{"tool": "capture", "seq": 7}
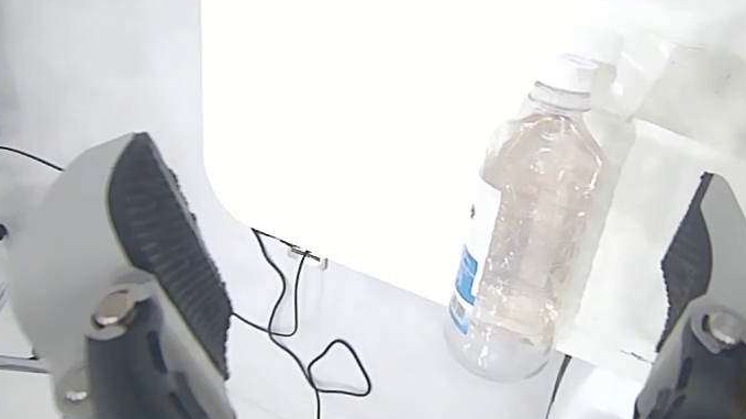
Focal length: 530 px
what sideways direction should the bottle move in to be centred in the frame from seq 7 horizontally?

Left.

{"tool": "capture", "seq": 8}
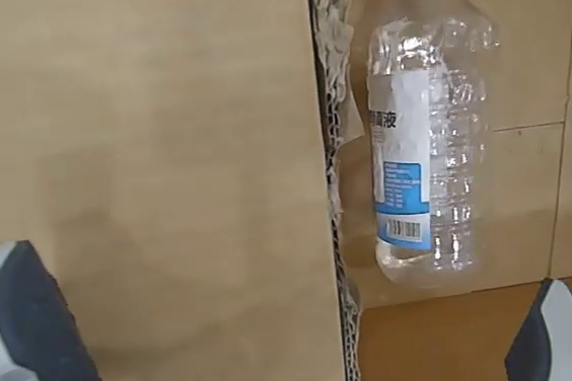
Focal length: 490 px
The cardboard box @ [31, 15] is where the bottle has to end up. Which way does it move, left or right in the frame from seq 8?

Left.

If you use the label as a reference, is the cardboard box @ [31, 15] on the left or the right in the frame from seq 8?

Left.

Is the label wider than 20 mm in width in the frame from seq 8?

Yes.

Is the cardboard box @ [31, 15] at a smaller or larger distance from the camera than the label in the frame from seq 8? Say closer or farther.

Closer.

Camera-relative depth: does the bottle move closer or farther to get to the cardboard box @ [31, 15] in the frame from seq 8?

Closer.

